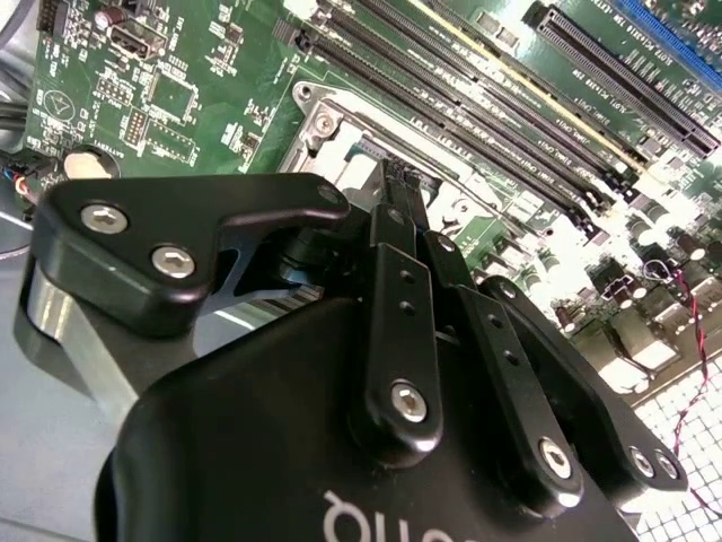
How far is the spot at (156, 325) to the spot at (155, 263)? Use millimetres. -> approximately 10 millimetres
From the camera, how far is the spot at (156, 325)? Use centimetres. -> approximately 7 centimetres
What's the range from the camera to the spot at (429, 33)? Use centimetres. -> approximately 16 centimetres
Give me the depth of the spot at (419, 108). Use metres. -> approximately 0.18 metres
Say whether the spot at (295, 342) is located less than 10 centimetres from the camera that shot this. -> yes
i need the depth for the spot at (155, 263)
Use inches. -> approximately 3 inches
